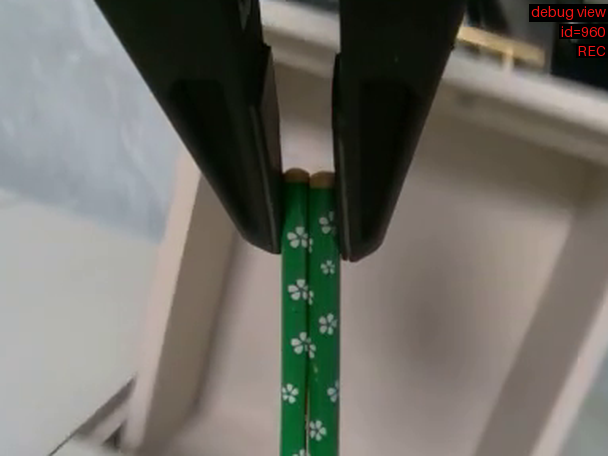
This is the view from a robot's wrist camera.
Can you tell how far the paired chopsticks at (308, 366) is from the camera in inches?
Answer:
5.8
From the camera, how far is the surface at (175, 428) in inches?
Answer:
21.3
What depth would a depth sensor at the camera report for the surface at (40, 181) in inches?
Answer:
39.1
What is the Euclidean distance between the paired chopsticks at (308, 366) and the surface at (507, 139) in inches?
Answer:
16.1
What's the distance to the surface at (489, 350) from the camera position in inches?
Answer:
20.9
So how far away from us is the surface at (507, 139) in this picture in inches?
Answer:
19.1
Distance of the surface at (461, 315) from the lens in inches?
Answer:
21.0
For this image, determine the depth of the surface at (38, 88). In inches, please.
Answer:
39.1
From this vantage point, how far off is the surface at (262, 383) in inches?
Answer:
22.5
